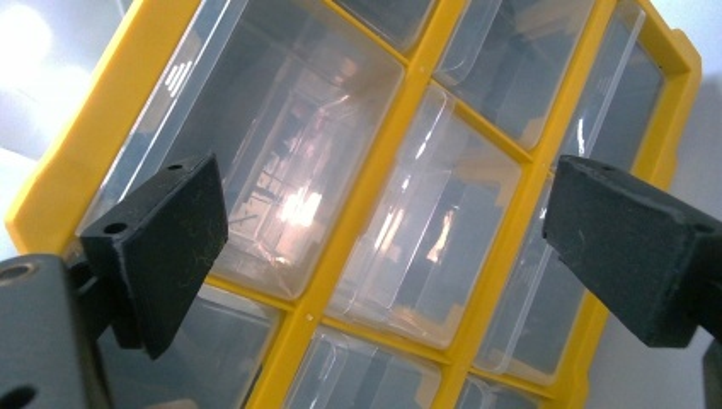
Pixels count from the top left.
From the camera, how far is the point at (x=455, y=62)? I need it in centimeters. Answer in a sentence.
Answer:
In this image, the depth of the point at (x=455, y=62) is roughly 17.3 centimeters.
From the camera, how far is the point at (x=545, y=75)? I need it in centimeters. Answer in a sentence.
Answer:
In this image, the depth of the point at (x=545, y=75) is roughly 21.1 centimeters.
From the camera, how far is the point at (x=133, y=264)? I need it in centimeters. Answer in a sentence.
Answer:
In this image, the depth of the point at (x=133, y=264) is roughly 6.4 centimeters.
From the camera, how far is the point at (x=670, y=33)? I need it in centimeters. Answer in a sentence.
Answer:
In this image, the depth of the point at (x=670, y=33) is roughly 24.1 centimeters.
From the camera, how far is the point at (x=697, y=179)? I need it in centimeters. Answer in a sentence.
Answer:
In this image, the depth of the point at (x=697, y=179) is roughly 24.5 centimeters.
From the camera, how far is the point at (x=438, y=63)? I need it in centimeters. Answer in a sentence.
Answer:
In this image, the depth of the point at (x=438, y=63) is roughly 17.2 centimeters.
